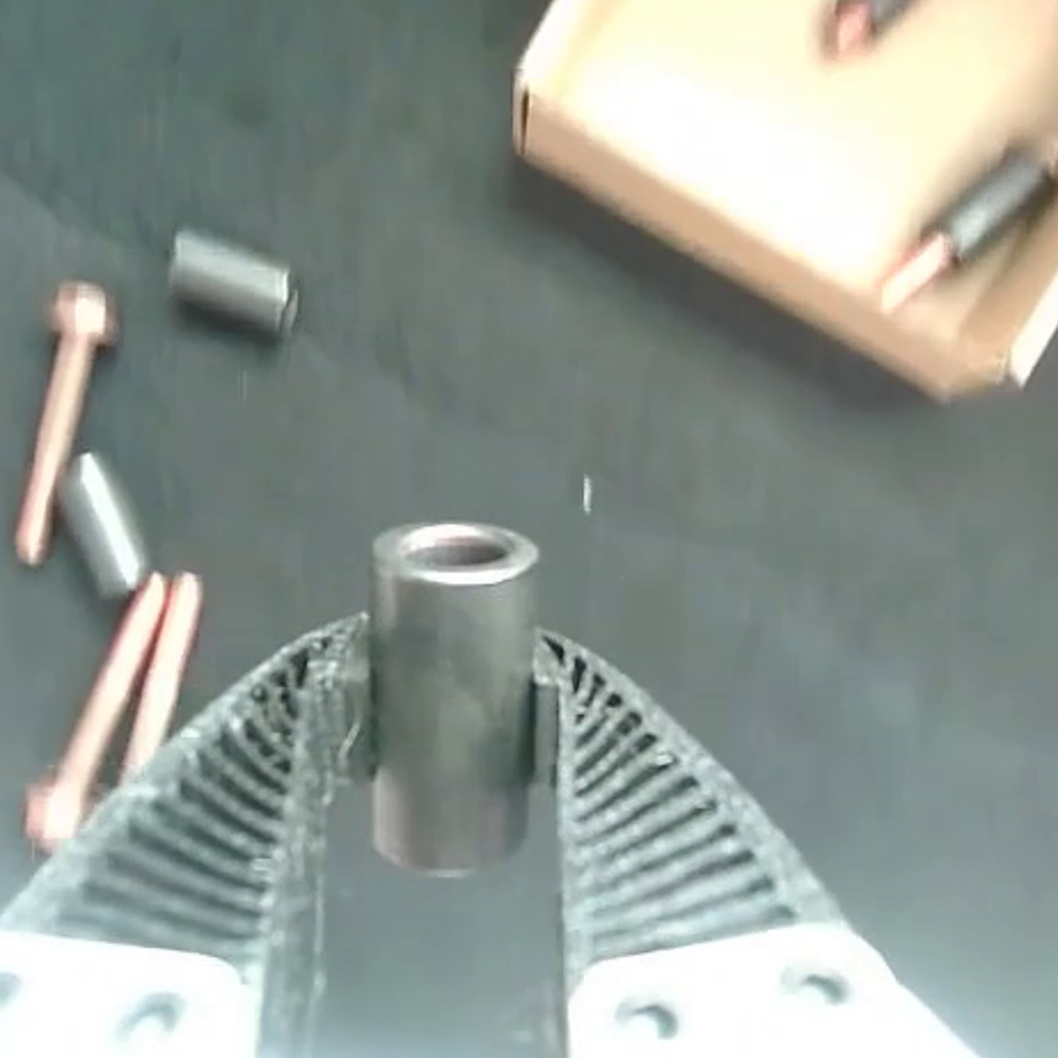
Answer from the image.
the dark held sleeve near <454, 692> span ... 0.04 meters
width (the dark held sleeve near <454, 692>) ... 0.02 meters
